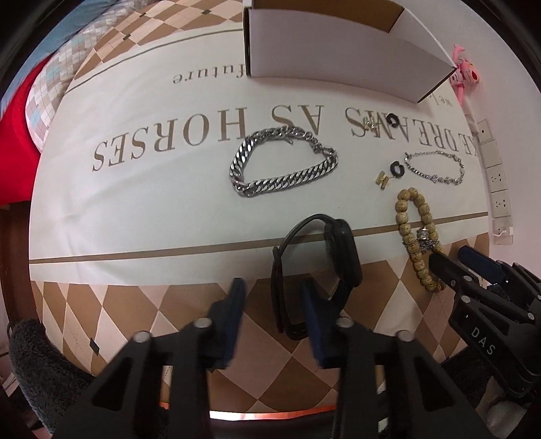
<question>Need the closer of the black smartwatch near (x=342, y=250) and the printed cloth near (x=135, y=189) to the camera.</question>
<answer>black smartwatch</answer>
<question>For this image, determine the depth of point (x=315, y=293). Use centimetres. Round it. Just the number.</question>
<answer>10</answer>
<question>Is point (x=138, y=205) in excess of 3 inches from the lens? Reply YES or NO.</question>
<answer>YES</answer>
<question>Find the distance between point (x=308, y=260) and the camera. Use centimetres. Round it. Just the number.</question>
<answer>13</answer>
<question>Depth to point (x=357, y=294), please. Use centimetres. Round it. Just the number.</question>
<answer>13</answer>
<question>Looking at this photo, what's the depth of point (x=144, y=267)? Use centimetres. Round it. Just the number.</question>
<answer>13</answer>
